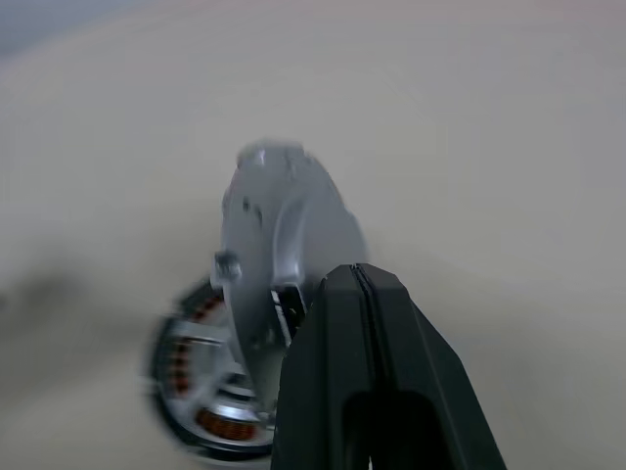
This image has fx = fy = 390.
Which of pixel (172,393) and the lid near (285,230) is the camera farther from? Answer: pixel (172,393)
What's the z-distance of pixel (291,158) from the camera? Roughly is fine. Answer: ~105 millimetres
What depth would a depth sensor at the camera report for pixel (255,377)? Roughly is fine. Answer: ~85 millimetres
Is pixel (310,230) farther from the camera than pixel (375,295), or is it the other way around? Answer: pixel (310,230)
Guess how far pixel (251,295) is from the lens. Roughly is fine. Answer: ~86 millimetres
Compute the depth of pixel (238,241) in camera coordinates. Roughly is fine. Answer: ~86 millimetres
